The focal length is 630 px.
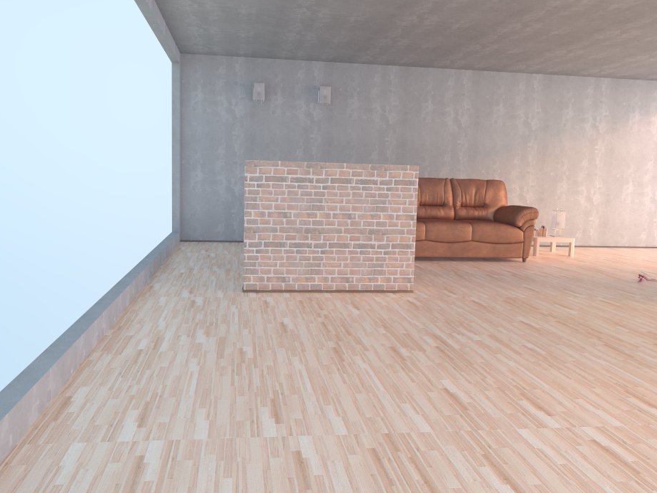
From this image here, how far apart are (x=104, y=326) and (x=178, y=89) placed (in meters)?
5.25

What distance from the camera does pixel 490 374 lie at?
3.13 meters

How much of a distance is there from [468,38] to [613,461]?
556 cm

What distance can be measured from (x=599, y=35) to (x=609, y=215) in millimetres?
3639

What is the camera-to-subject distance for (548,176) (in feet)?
30.2

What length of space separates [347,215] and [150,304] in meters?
1.70

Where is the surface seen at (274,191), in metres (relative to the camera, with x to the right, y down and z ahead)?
(-0.43, -0.44, 5.03)

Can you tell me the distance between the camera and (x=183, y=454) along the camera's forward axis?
215 centimetres

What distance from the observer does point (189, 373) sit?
301 cm

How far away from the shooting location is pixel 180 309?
4402 millimetres

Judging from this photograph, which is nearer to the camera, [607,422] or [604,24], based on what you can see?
[607,422]

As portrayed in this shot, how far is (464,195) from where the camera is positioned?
26.2 ft

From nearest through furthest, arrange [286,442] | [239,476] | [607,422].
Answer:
[239,476] < [286,442] < [607,422]

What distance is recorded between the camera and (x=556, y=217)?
8.28 meters

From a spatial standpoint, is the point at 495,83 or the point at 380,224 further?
the point at 495,83

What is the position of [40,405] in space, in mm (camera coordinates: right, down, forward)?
(-1129, 625, 2472)

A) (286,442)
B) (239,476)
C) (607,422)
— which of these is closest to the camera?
(239,476)

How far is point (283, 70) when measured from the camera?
27.9 feet

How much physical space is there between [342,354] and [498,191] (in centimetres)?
526

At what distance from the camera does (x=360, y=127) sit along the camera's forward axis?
344 inches

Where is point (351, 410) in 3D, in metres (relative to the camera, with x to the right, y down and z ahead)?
(0.10, 0.68, 2.60)

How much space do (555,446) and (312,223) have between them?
10.2 feet

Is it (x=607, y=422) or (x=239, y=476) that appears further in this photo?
(x=607, y=422)
